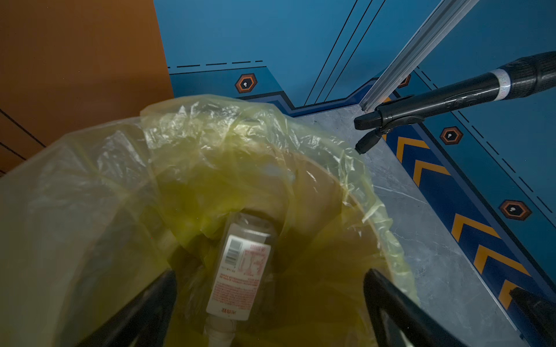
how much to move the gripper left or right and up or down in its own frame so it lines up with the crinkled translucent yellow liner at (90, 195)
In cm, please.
To center the crinkled translucent yellow liner at (90, 195) on the tool axis, the gripper moves 9.4 centimeters left and 3.1 centimeters up.
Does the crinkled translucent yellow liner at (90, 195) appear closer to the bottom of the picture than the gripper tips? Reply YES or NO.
NO.
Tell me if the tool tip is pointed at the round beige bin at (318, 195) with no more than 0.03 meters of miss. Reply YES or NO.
NO
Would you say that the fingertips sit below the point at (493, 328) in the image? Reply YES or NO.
NO.
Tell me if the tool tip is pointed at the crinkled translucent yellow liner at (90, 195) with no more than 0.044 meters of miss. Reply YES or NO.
NO
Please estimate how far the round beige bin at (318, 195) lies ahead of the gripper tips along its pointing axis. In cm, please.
The round beige bin at (318, 195) is 8.0 centimeters ahead.
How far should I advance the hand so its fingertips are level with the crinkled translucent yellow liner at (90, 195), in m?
I'd say 0.025 meters.
